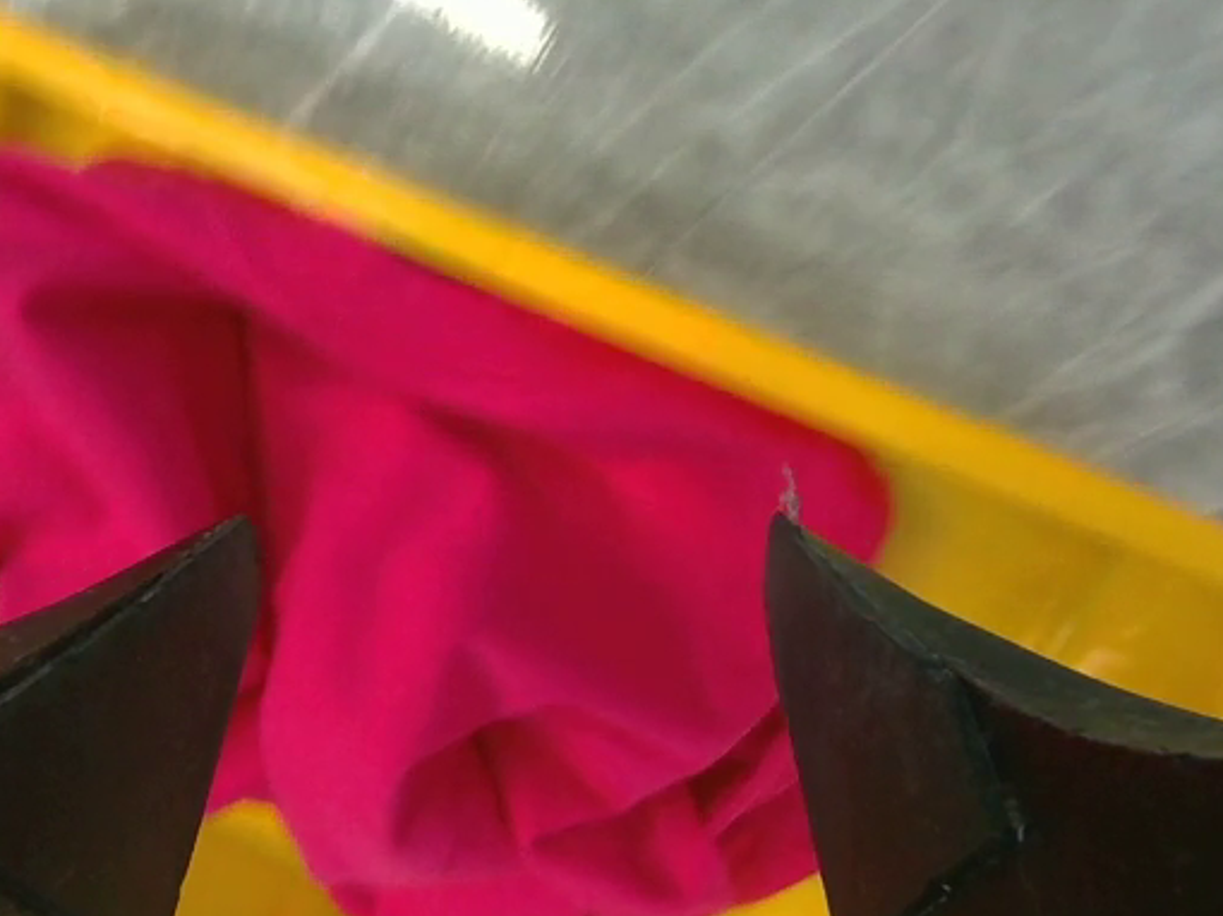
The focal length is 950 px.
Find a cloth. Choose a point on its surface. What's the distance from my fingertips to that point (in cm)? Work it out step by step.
Where the fingertips would meet: pixel (505, 541), depth ≈ 14.9 cm
Cloth: pixel (507, 722), depth ≈ 22.4 cm
Forward = object depth − fingertip depth = 22.4 − 14.9 = 7.5 cm
Right of the fingertips ≈ -0.2 cm
Down from the fingertips ≈ 5.2 cm
Total distance = √(forward² + right² + down²) = √(7.5² + (-0.2)² + 5.2²) = 9.1 cm
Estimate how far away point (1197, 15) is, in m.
0.223
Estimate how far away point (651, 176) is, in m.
0.254
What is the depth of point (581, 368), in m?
0.210
